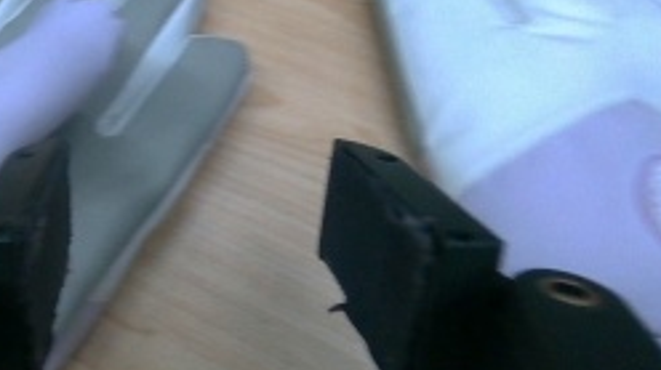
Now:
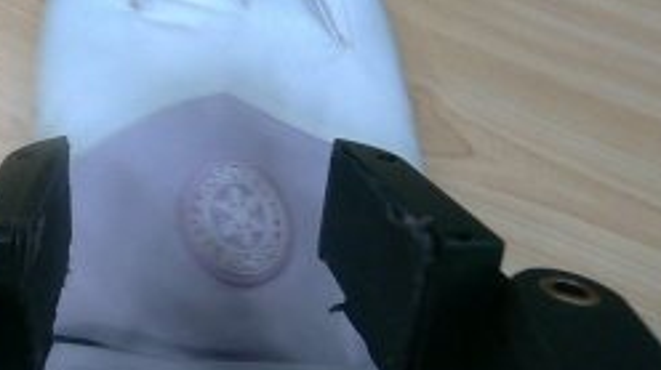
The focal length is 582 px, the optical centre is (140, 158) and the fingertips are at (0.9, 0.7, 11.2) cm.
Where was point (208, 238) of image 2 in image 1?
out of view
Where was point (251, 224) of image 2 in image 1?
out of view
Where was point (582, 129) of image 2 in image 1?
out of view
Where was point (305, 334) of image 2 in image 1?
out of view
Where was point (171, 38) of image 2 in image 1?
[565, 50]
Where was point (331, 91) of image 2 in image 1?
out of view
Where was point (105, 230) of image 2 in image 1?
[564, 225]
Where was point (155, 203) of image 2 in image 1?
[610, 199]
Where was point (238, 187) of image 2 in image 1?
out of view
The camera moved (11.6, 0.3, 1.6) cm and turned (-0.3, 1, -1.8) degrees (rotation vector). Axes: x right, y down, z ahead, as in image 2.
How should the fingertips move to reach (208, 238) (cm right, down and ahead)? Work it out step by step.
Same point in image 1: out of view, so can't triangulate
Depth by eye ≈ 13.1 cm
Right of the camera = (x - centre x) * depth / focal length = (208 - 140) * 13.1 / 582 = 1.5 cm
Down from the camera = (y - centre y) * depth / focal length = (238 - 158) * 13.1 / 582 = 1.8 cm
Offset = (right, down, depth) - fingertips = (1.5, 1.8, 13.1) - (0.9, 0.7, 11.2) = (0.6, 1.1, 1.9) cm
If I closed now, would that point be between the fingertips? maybe
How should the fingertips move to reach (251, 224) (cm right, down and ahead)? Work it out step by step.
Same point in image 1: out of view, so can't triangulate
Depth by eye ≈ 13.3 cm
Right of the camera = (x - centre x) * depth / focal length = (251 - 140) * 13.3 / 582 = 2.5 cm
Down from the camera = (y - centre y) * depth / focal length = (224 - 158) * 13.3 / 582 = 1.5 cm
Offset = (right, down, depth) - fingertips = (2.5, 1.5, 13.3) - (0.9, 0.7, 11.2) = (1.6, 0.8, 2.1) cm
If I closed now, would that point be between the fingertips? no
